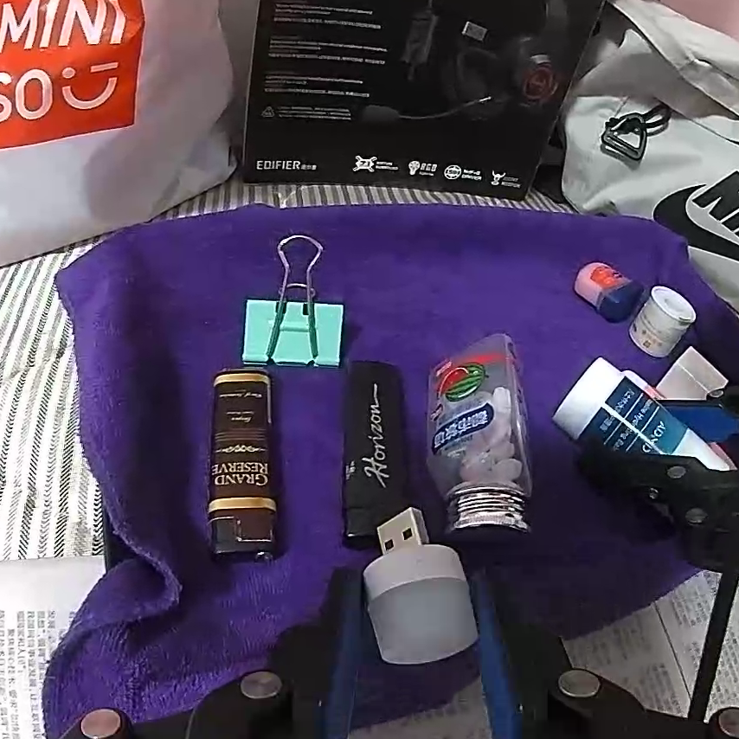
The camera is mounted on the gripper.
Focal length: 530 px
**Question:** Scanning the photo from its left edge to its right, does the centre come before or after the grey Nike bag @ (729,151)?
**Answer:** before

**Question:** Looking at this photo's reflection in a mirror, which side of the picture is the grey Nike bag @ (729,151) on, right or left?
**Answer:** left

